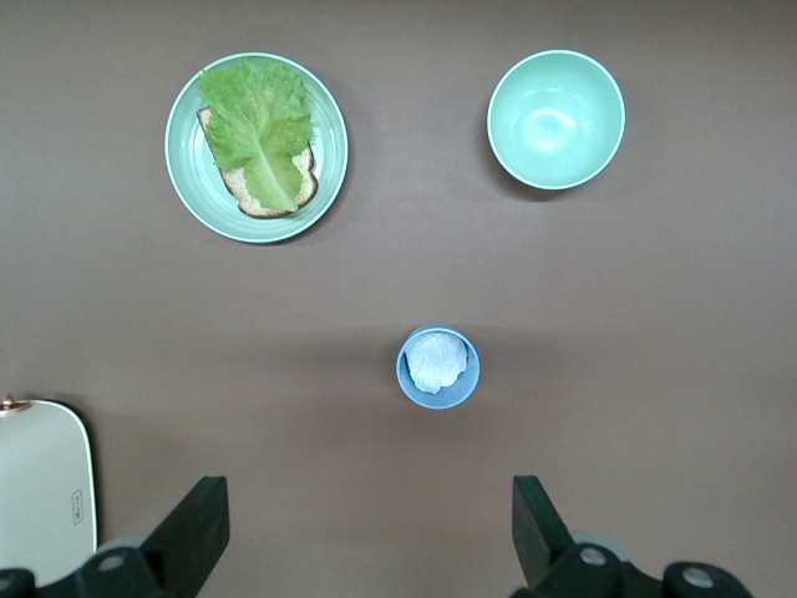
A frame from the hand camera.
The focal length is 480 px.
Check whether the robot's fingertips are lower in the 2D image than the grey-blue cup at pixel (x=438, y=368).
yes
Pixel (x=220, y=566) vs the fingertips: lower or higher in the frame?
lower
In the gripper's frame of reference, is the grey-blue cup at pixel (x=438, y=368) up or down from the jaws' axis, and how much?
down by 3.5 cm
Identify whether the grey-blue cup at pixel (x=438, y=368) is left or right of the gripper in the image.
right
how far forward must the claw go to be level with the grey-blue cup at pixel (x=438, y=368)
34.3 cm
